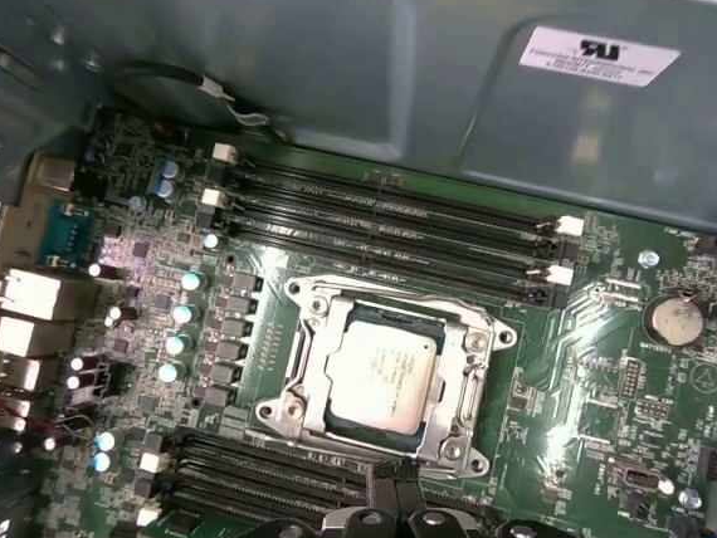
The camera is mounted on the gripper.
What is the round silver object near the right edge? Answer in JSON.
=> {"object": "coin cell battery"}
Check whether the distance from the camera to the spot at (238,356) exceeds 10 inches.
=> no
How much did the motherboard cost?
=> The photo doesn't show what the motherboard cost, so I can't tell.
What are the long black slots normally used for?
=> Holding memory (RAM) modules
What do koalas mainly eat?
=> Koalas mainly eat eucalyptus leaves.
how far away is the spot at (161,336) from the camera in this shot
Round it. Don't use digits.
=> nine inches
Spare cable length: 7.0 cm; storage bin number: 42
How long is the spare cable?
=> 7.0 cm
